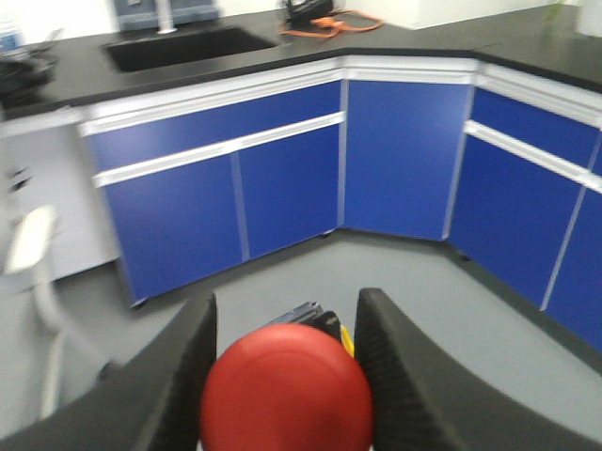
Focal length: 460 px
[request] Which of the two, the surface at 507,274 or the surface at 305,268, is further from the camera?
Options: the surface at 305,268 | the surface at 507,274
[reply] the surface at 305,268
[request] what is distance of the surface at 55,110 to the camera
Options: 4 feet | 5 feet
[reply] 4 feet
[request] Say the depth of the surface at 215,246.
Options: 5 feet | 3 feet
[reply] 5 feet
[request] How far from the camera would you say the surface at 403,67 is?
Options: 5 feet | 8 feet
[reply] 5 feet
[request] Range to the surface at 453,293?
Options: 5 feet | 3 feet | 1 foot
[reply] 5 feet
